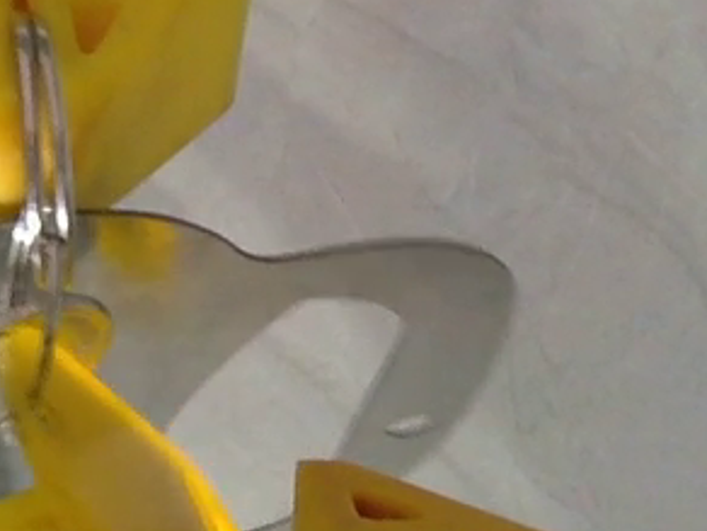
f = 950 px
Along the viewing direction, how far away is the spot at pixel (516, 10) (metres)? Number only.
0.684
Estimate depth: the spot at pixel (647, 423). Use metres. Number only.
0.523
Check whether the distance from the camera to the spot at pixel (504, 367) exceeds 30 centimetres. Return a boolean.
true
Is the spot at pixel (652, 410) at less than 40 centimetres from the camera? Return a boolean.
false
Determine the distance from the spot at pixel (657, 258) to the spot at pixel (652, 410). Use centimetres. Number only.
9.8
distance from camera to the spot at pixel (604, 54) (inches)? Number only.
26.4
